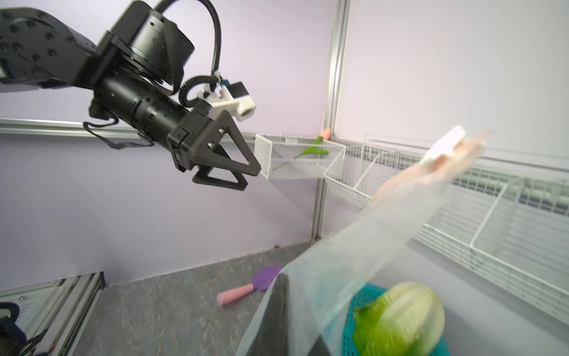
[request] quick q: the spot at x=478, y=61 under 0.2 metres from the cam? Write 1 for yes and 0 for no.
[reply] 0
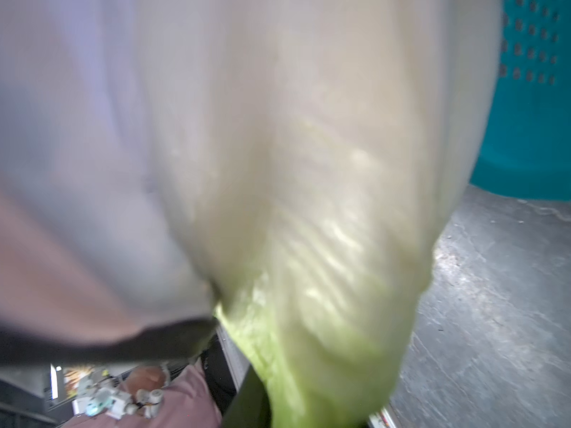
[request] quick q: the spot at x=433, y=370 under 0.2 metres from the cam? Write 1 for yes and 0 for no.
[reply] 0
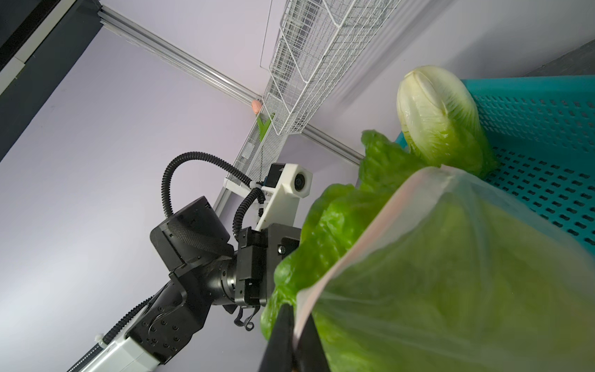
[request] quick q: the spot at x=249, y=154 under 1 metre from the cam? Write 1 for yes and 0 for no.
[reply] 1
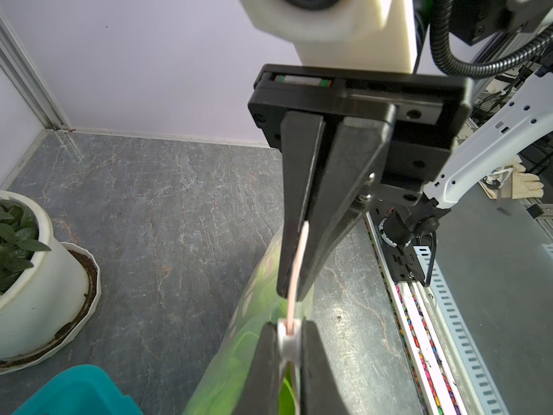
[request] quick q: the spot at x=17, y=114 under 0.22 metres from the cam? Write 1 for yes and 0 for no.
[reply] 0
